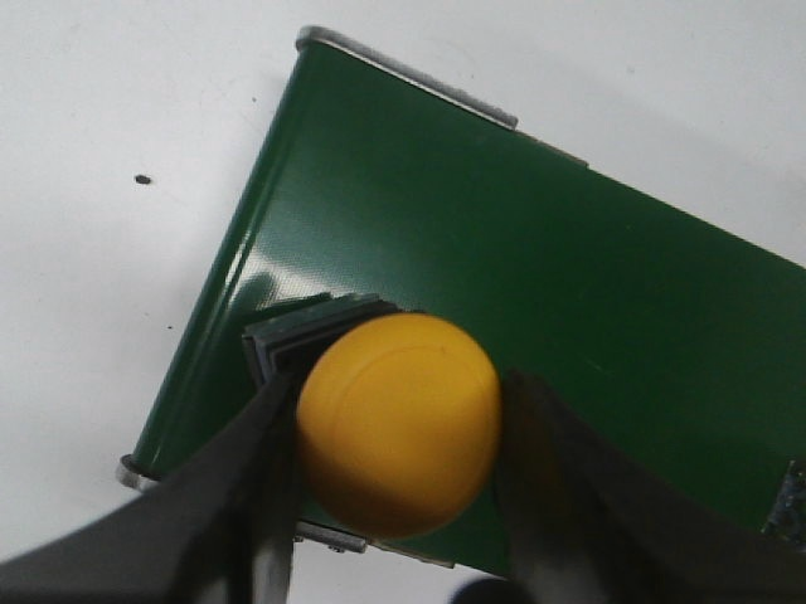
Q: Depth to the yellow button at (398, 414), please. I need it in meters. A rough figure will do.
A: Roughly 0.11 meters.
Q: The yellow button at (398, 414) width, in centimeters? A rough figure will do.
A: Roughly 4 centimeters.
